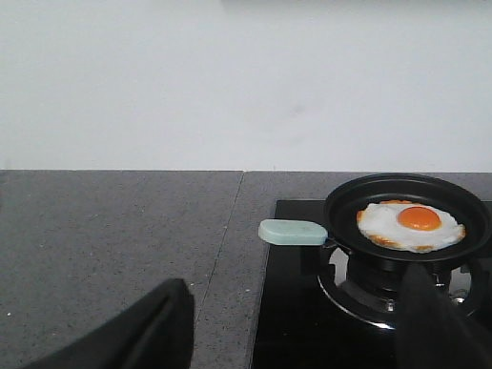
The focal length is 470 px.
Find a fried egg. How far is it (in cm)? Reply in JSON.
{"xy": [397, 224], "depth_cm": 47.7}
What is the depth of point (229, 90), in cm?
69.4
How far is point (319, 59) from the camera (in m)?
0.669
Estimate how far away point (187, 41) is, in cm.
65.9
